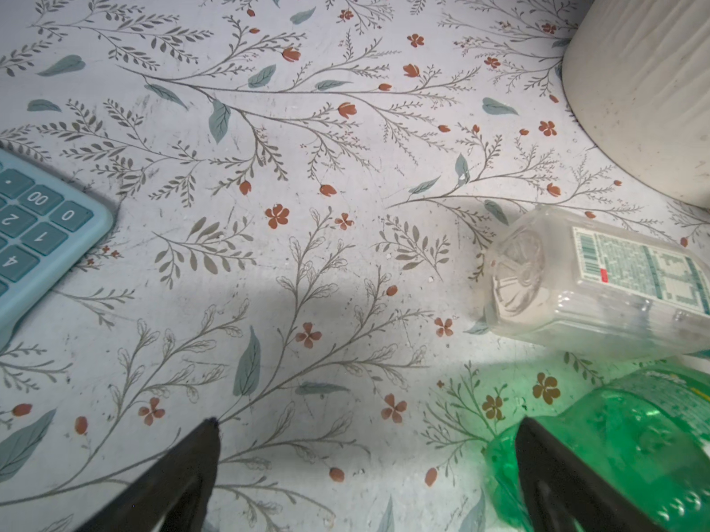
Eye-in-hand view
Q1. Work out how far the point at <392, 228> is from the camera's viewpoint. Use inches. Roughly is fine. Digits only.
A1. 8

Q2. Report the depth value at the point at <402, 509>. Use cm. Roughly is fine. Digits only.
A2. 15

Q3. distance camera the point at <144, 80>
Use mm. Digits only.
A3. 240

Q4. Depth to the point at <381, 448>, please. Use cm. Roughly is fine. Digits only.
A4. 16

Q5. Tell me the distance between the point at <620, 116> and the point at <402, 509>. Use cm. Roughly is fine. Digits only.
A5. 29

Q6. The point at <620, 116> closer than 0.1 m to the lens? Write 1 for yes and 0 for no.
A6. 0

